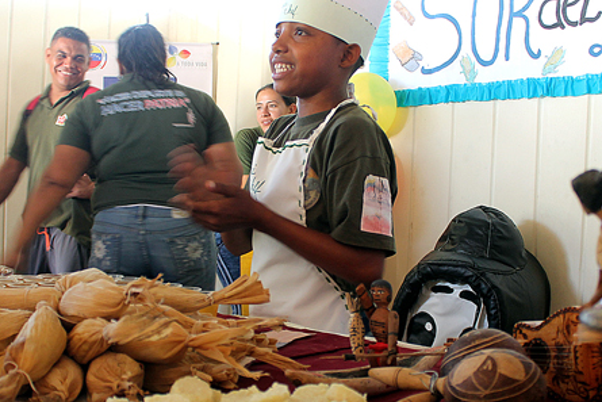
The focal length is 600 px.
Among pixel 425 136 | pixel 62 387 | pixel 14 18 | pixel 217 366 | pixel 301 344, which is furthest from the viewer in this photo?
pixel 14 18

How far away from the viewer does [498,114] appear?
293cm

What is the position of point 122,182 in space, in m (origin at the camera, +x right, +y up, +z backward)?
(-0.56, 0.06, -1.89)

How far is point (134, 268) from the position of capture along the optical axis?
1.88m

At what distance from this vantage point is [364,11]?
1.69 metres

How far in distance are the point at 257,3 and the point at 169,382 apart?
3.93 metres

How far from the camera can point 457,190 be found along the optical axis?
123 inches

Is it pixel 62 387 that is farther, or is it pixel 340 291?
pixel 340 291

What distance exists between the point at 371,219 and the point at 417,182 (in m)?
2.03

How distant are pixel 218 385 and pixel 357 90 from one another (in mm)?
2605

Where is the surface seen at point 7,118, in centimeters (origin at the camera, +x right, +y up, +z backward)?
(-193, 54, -398)

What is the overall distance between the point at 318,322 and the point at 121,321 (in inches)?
33.3

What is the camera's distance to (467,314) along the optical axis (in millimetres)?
2379

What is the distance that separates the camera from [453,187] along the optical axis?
124 inches

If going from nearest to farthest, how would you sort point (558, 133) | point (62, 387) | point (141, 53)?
point (62, 387), point (141, 53), point (558, 133)

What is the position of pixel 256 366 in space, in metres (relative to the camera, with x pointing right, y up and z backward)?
(-0.07, -0.26, -0.93)

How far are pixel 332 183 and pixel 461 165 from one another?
1.85 meters

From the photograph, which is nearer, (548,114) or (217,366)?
(217,366)

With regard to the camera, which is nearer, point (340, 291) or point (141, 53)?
point (340, 291)

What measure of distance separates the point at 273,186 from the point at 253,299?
2.16ft

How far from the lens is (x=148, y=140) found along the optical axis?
6.21 ft

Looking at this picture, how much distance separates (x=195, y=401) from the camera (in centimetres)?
59

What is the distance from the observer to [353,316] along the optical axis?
90cm
